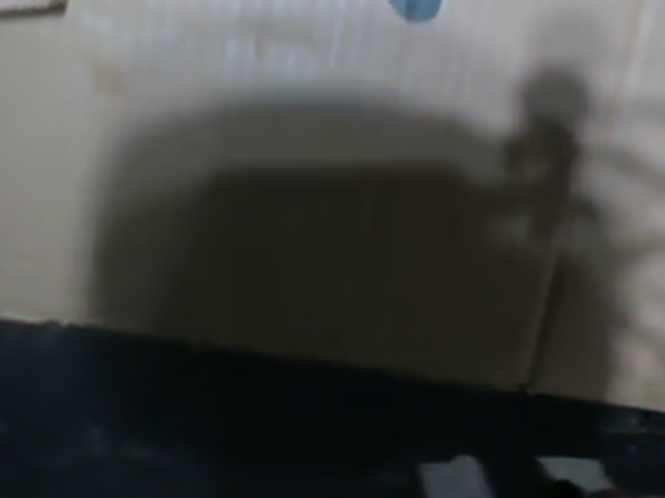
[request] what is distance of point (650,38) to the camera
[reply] About 391 mm
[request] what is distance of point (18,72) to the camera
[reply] About 384 mm
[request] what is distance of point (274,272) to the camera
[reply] About 410 mm
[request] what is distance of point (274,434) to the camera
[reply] About 432 mm
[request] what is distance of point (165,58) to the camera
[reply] About 385 mm
